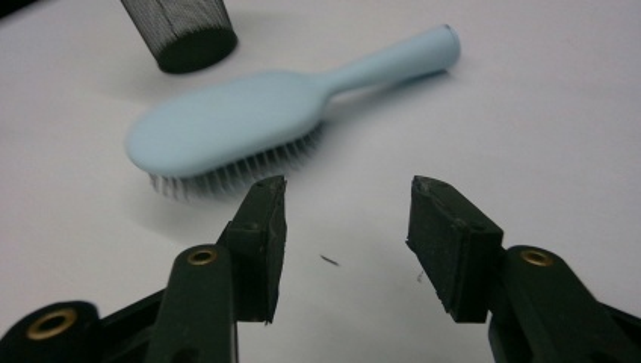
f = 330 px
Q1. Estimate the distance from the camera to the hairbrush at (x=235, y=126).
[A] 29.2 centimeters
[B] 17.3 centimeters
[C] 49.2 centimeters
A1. [B] 17.3 centimeters

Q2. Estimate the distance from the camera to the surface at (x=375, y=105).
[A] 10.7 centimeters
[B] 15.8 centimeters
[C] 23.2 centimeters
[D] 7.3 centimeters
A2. [C] 23.2 centimeters

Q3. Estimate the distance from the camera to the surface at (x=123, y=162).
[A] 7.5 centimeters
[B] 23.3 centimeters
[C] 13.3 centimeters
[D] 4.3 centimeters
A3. [B] 23.3 centimeters

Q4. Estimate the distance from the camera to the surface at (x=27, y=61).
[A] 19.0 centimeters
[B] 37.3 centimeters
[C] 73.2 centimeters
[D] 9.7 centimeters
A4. [B] 37.3 centimeters

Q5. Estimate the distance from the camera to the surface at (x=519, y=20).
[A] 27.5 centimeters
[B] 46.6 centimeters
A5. [A] 27.5 centimeters

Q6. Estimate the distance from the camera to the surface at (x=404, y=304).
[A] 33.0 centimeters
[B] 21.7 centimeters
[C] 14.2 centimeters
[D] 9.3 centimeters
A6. [C] 14.2 centimeters

